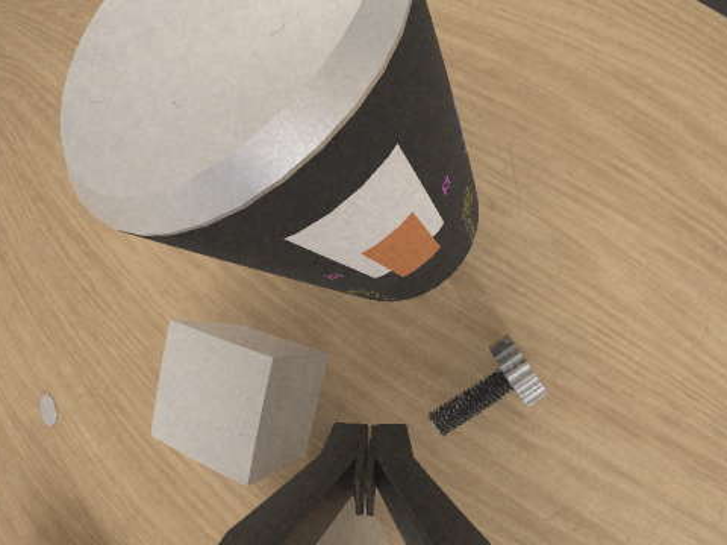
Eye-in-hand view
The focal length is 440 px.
Prompt: Does the can located at 276,138 lie farther from the camera than the surface at 620,88? Return a boolean.
Response: false

Prompt: I'd like to know the distance between the cube located at 237,397 and the bolt located at 491,389. Reply in plain English.
Response: It's about 80 millimetres.

Prompt: Can you tell me which is farther away, the surface at 452,303 or the cube located at 237,397? Reply in plain English.
Response: The surface at 452,303 lies farther out.

Prompt: How much depth separates the bolt located at 491,389 from the coin located at 49,409? Reply in plain English.
Response: The gap is 87 millimetres.

Prompt: Give me the depth of the surface at 609,40. Reply in plain English.
Response: Estimated at 149 millimetres.

Prompt: Give the depth of the surface at 432,6 relative to the camera. Reply in plain English.
Response: It's about 177 millimetres away.

